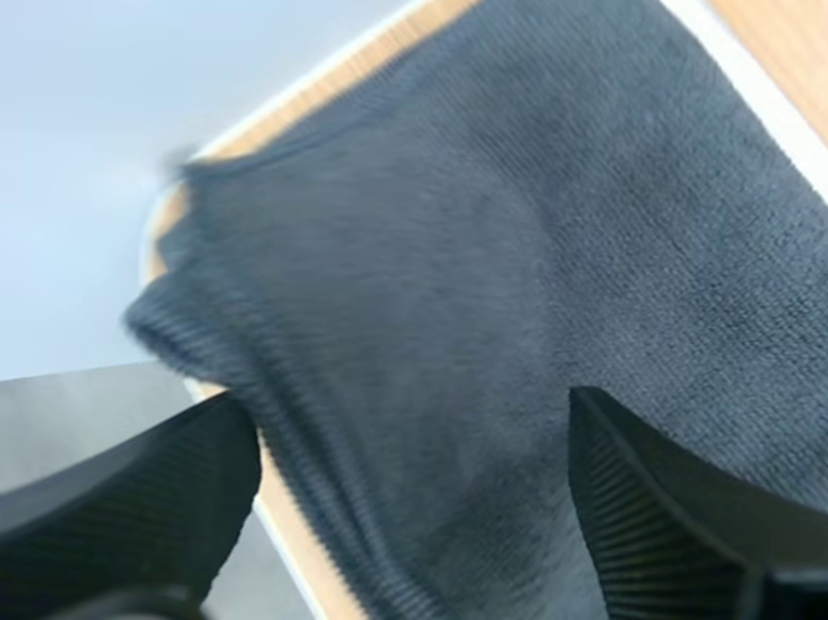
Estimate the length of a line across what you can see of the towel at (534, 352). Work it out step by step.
Real size ≈ 22.7 cm
Edge pixels: (314, 528), (784, 153)
Apparent size = √((784 − 314)² + (528 − 153)²) = 601 px
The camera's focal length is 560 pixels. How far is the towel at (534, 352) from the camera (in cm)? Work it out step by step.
Depth = focal length × real size / apparent size = 560 × 22.7 / 601 = 21.2 cm
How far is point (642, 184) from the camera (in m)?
0.209
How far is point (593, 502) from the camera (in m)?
0.100
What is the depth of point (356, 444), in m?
0.219
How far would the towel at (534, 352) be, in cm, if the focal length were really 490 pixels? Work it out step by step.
Depth = focal length × real size / apparent size = 490 × 22.7 / 601 = 18.5 cm
